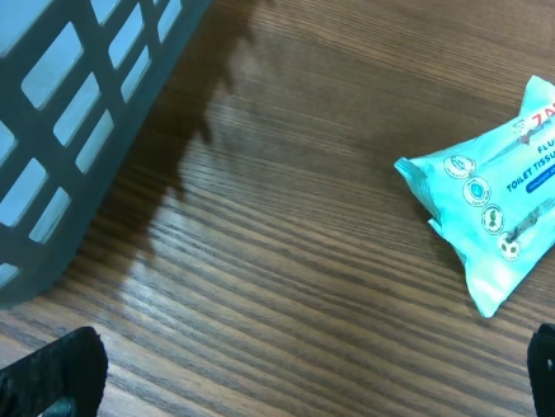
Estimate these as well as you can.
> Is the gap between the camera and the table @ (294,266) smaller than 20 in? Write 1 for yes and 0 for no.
1
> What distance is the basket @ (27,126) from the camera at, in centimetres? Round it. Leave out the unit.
13
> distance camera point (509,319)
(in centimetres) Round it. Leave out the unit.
20
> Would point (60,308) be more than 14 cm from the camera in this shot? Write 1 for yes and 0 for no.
1
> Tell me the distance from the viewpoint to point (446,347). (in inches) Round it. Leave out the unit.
8
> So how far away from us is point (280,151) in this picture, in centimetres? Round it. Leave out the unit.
23
